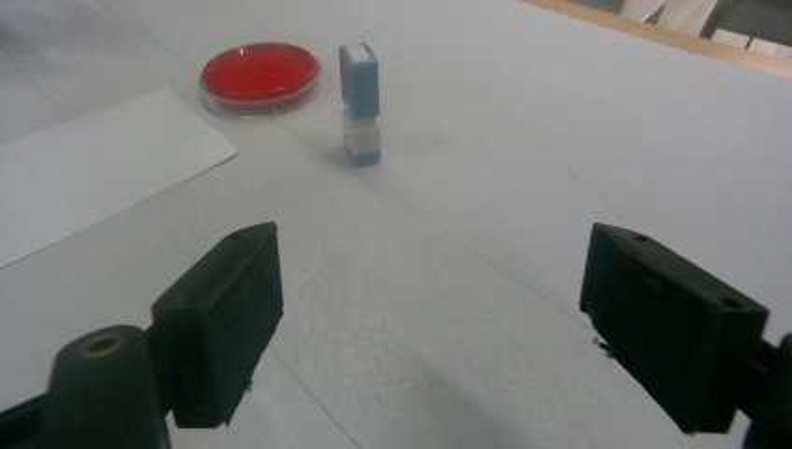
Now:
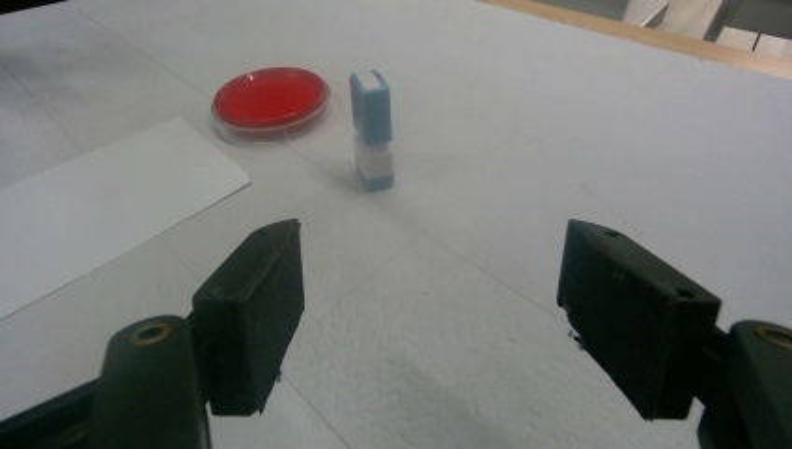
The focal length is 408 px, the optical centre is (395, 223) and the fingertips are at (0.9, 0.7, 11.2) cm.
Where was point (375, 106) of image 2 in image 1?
[363, 78]
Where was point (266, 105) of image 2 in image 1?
[255, 79]
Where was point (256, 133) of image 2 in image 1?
[244, 106]
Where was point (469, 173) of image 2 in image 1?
[457, 152]
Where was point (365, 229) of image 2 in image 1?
[350, 203]
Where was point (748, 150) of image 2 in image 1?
[733, 141]
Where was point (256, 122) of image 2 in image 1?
[245, 95]
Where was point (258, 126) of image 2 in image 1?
[247, 99]
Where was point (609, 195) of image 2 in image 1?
[594, 179]
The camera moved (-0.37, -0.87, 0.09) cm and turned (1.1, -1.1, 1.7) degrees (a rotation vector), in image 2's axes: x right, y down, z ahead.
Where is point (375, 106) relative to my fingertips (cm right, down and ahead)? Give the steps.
In image 1: (363, 78)
Lens distortion: small
Corrected for the turn = (363, 78) rotated by (-1.1, 1.1, -1.7) degrees = (367, 88)
Shift in y = 88 - 106 = -18 px
Pixels from centre = 88 - 223 = -135 px
Depth = (focal length * move down - pixels from centre * move ahead) / shift = (408 * (-0.87) - (-135) * 0.09) / (-18) = (-354.96 - (-12.15)) / (-18) = -342.81 / (-18) = 19.0 cm
Right of the camera = (x - centre x) * depth / focal length = (375 - 395) * 19.0 / 408 = -0.9 cm
Down from the camera = (y - centre y) * depth / focal length = (106 - 223) * 19.0 / 408 = -5.4 cm
Offset = (right, down, depth) - fingertips = (-0.9, -5.4, 19.0) - (0.9, 0.7, 11.2) = (-1.8, -6.1, 7.8) cm
Between the fingers? no
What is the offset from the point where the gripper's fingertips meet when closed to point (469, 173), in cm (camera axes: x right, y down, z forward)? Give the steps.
In image 1: (457, 152)
Lens distortion: small
Corrected for the turn = (457, 152) rotated by (-1.1, 1.1, -1.7) degrees = (463, 158)
Shift in y = 158 - 173 = -15 px
Pixels from centre = 158 - 223 = -65 px
Depth = (focal length * move down - pixels from centre * move ahead) / shift = (408 * (-0.87) - (-65) * 0.09) / (-15) = (-354.96 - (-5.85)) / (-15) = -349.11 / (-15) = 23.3 cm
Right of the camera = (x - centre x) * depth / focal length = (469 - 395) * 23.3 / 408 = 4.2 cm
Down from the camera = (y - centre y) * depth / focal length = (173 - 223) * 23.3 / 408 = -2.9 cm
Offset = (right, down, depth) - fingertips = (4.2, -2.9, 23.3) - (0.9, 0.7, 11.2) = (3.3, -3.6, 12.1) cm
Between the fingers? no
